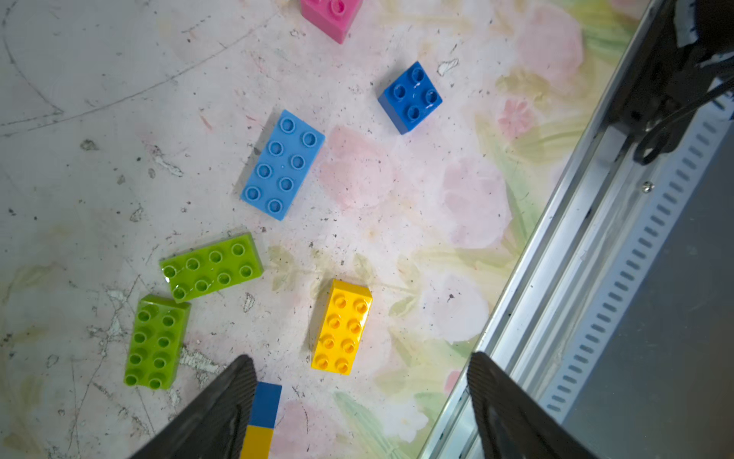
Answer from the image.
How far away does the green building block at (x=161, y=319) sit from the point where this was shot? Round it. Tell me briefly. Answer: From the lens, the green building block at (x=161, y=319) is about 18 centimetres away.
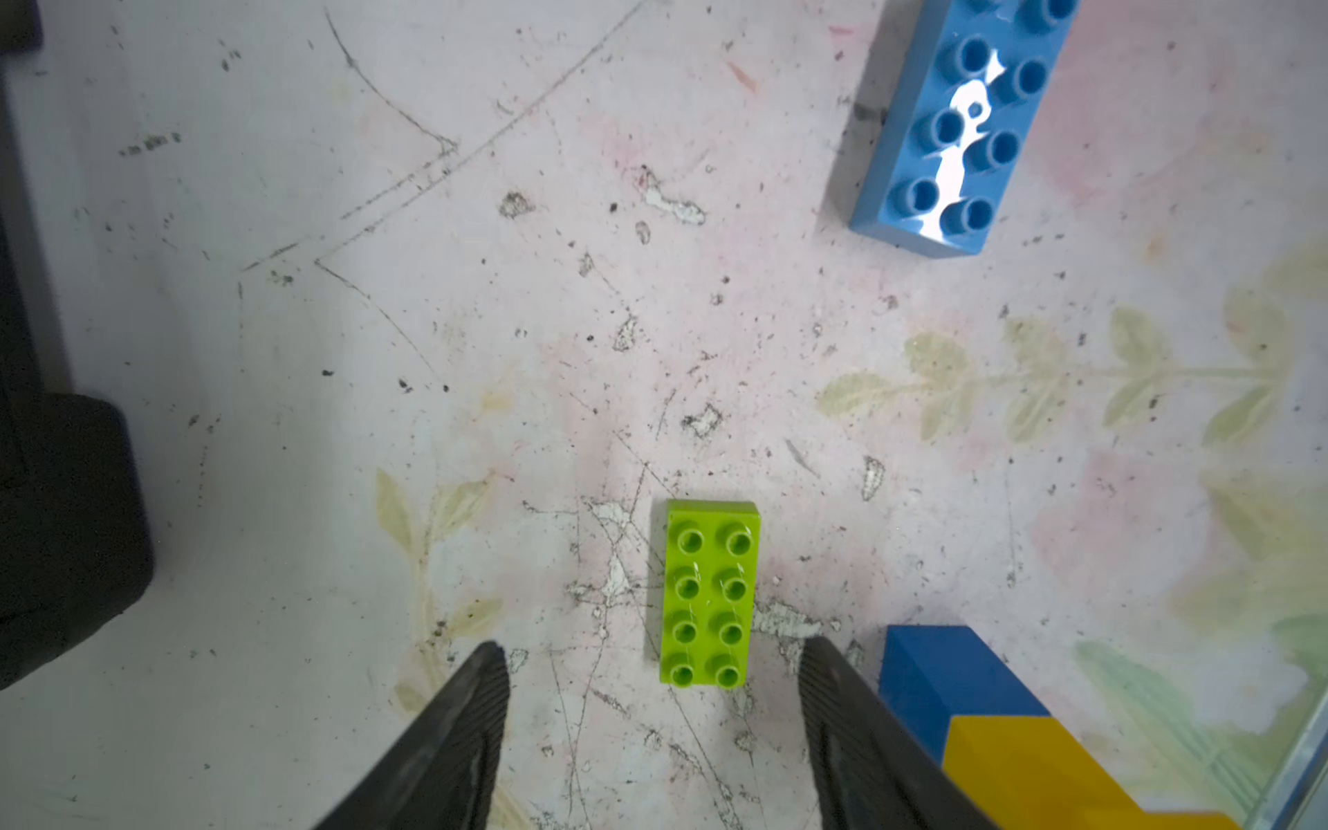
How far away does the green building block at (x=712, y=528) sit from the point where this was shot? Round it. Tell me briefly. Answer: From the lens, the green building block at (x=712, y=528) is about 16 centimetres away.
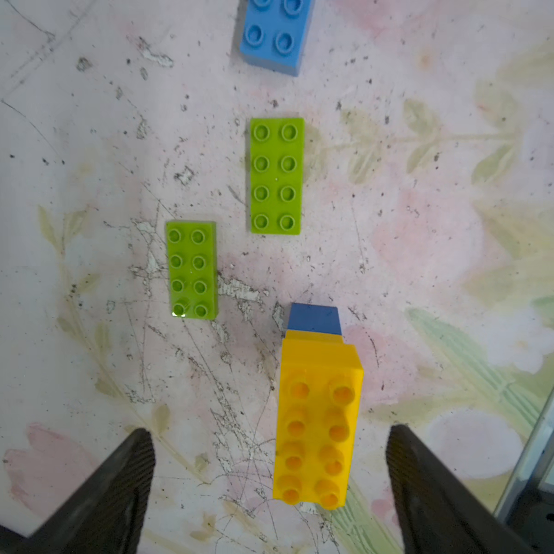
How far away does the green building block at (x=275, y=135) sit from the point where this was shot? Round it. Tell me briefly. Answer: From the lens, the green building block at (x=275, y=135) is about 18 centimetres away.
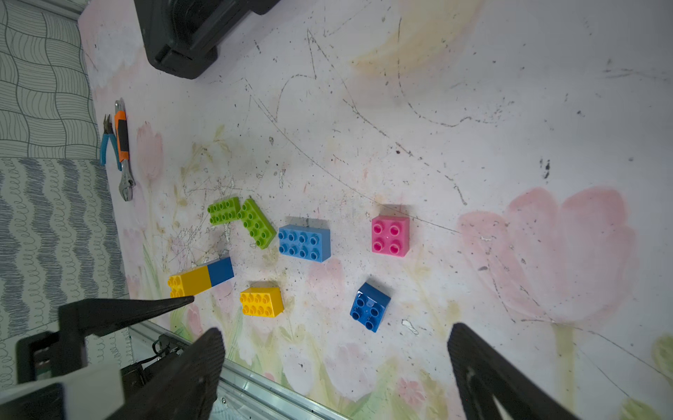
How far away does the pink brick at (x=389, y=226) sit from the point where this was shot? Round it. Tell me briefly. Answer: From the lens, the pink brick at (x=389, y=226) is about 22 centimetres away.
